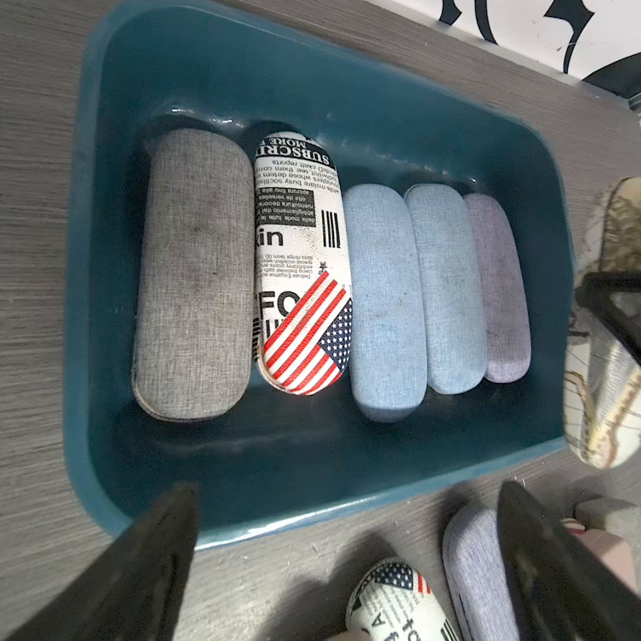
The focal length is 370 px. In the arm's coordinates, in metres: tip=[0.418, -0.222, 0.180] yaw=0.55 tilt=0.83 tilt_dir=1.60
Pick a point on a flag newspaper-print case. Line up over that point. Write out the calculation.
Flag newspaper-print case: pixel (300, 226)
Going straight down, the gripper lands at: (219, 439)
Gap right in the picture ~ 0.033 m
Gap up in the picture ~ 0.119 m
Picture right, in the arm's axes = (cos(yaw), sin(yaw)) = (cos(0.55), sin(0.55)) = (0.853, 0.523)
Picture up, in the arm's axes = (-sin(yaw), cos(yaw)) = (-0.523, 0.853)
Move = gap right * picture right + gap up * picture up = 0.033 * (0.853, 0.523) + 0.119 * (-0.523, 0.853) = (-0.034, 0.119) m
New position = tip + move = (0.418, -0.222) + (-0.034, 0.119) = (0.384, -0.103) m
Length of the move = sqrt((-0.034)**2 + 0.119**2) = 0.124 m
Lined up before the move (within 0.02 m)? 0.124 >= 0.02, so no
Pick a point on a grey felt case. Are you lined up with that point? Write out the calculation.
Grey felt case: pixel (196, 276)
Going straight down, the gripper lands at: (219, 439)
Gap right in the picture ~ -0.025 m
Gap up in the picture ~ 0.082 m
Picture right, in the arm's axes = (cos(yaw), sin(yaw)) = (cos(0.55), sin(0.55)) = (0.853, 0.523)
Picture up, in the arm's axes = (-sin(yaw), cos(yaw)) = (-0.523, 0.853)
Move = gap right * picture right + gap up * picture up = -0.025 * (0.853, 0.523) + 0.082 * (-0.523, 0.853) = (-0.064, 0.057) m
New position = tip + move = (0.418, -0.222) + (-0.064, 0.057) = (0.354, -0.165) m
Length of the move = sqrt((-0.064)**2 + 0.057**2) = 0.086 m
Lined up (within 0.02 m)? 0.086 >= 0.02, so no
